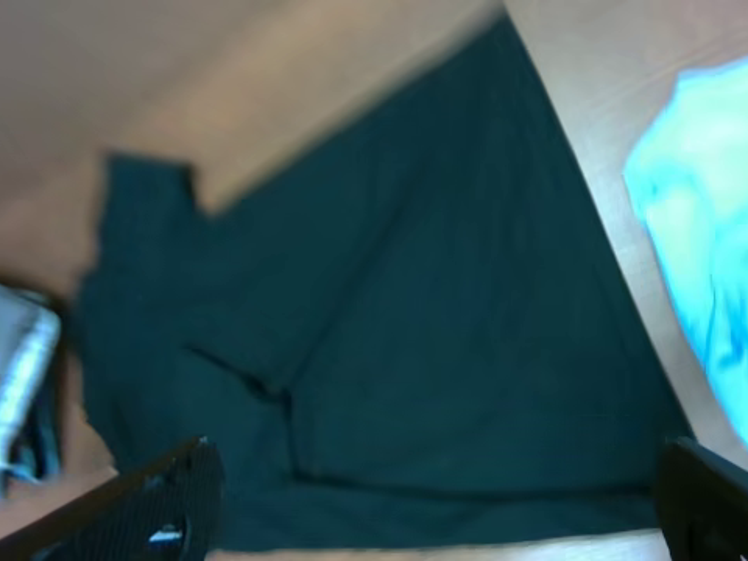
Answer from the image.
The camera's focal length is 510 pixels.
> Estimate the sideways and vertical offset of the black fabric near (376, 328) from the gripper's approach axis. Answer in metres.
Go 0.060 m left and 0.172 m down.
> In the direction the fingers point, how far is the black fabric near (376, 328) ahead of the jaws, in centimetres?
34.7 cm forward.
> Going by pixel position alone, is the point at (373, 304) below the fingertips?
No.
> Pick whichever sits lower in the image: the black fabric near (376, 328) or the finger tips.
The finger tips are lower in the image.
